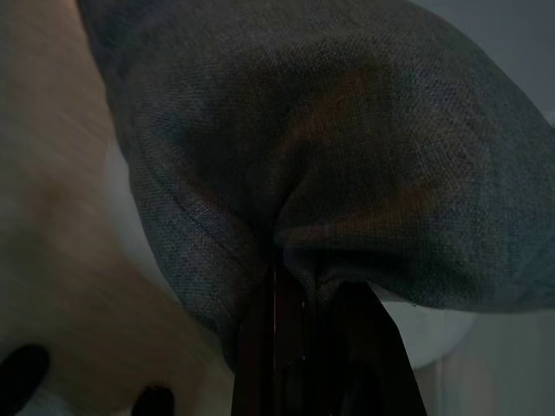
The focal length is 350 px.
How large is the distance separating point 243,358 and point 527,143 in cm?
6.9

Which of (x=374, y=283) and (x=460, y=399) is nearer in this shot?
(x=374, y=283)

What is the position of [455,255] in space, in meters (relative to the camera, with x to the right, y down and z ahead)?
(0.031, 0.009, 0.061)

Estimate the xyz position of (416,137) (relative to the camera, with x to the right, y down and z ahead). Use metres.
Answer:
(0.026, -0.012, 0.065)

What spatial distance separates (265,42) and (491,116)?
2.05 inches

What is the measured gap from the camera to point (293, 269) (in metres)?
0.082

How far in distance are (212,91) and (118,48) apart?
0.171ft

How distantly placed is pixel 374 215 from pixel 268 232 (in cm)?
3.6

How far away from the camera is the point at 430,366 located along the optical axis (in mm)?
307

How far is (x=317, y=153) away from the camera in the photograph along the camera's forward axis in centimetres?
7.8

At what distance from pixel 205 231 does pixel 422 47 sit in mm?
67

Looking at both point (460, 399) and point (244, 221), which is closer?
point (244, 221)

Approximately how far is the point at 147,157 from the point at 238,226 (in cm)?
3.3

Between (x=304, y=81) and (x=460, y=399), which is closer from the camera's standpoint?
(x=304, y=81)

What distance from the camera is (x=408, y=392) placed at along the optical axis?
6.0cm

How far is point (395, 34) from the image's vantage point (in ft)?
0.240

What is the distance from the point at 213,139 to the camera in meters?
0.095

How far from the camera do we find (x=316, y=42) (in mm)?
78

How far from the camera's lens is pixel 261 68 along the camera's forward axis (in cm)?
8.4

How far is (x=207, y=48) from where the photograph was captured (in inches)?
3.60

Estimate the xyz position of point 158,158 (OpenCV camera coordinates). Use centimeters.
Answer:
(-3.4, -1.3, 10.1)
